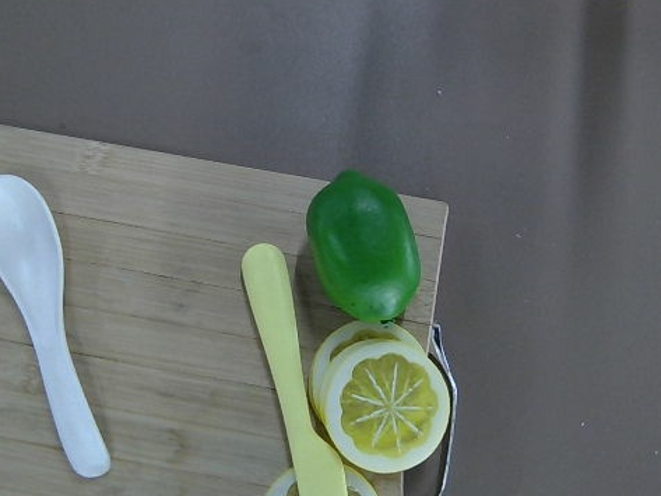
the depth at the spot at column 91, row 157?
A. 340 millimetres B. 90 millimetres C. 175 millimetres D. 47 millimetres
A.
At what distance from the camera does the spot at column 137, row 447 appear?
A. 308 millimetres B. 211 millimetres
A.
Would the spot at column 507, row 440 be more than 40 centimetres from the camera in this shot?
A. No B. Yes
A.
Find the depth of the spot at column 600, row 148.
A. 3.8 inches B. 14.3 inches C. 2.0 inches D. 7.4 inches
B.
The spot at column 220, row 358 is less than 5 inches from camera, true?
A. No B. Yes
A.
